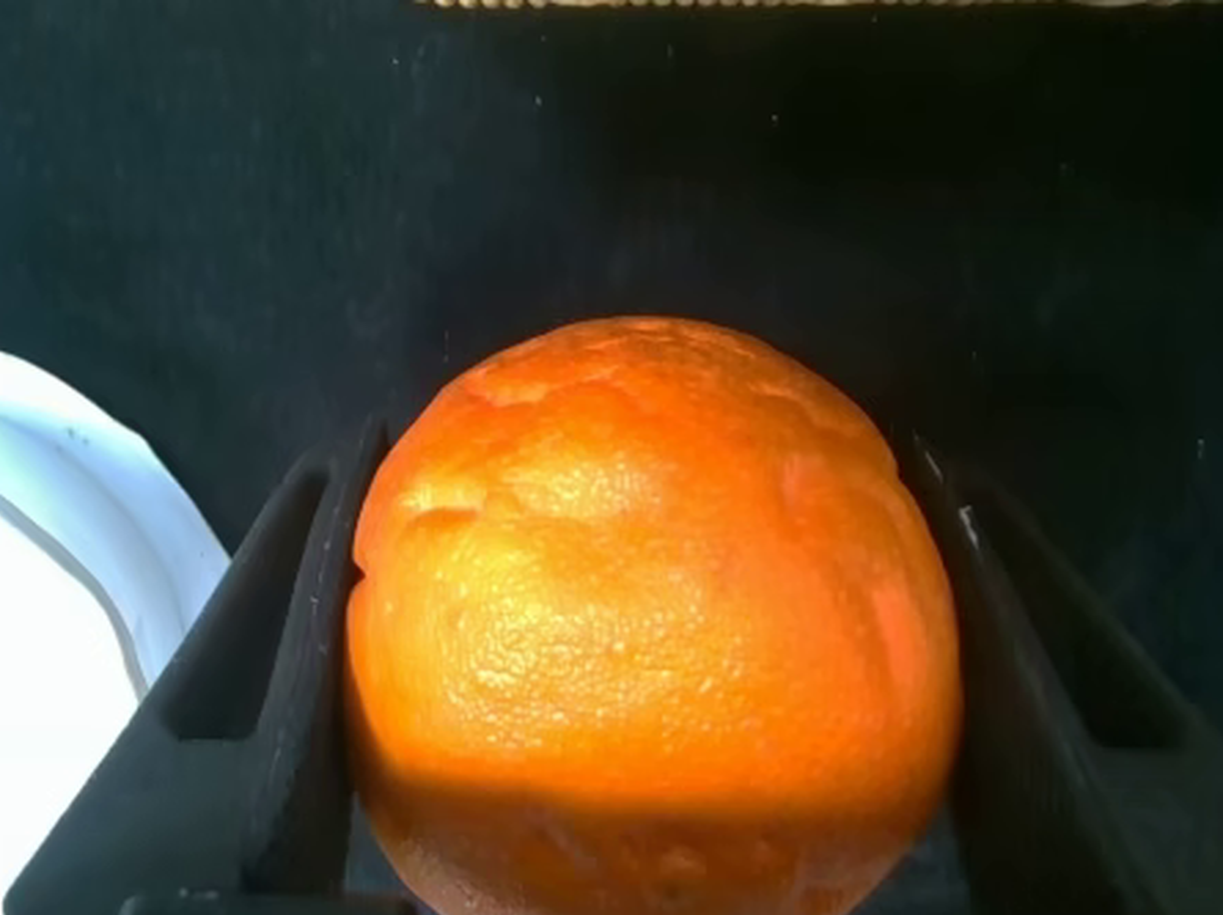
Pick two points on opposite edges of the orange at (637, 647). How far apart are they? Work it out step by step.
Real span ≈ 6.0 cm
Endpoints: (347, 647), (957, 647)
Span in the image = 957 - 347 = 610 px
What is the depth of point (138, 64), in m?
0.115
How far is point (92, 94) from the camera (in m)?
0.116
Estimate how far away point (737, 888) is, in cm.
7.9
